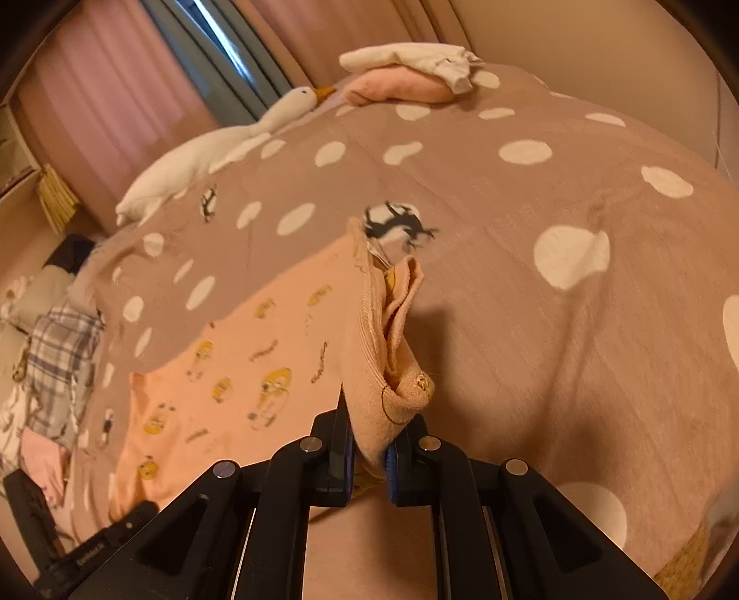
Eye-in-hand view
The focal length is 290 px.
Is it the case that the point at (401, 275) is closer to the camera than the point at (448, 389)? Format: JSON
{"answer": true}

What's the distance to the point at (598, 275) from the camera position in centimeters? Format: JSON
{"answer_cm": 14.3}

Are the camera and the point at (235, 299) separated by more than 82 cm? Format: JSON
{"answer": false}

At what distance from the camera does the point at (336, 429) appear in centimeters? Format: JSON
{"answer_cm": 8.9}

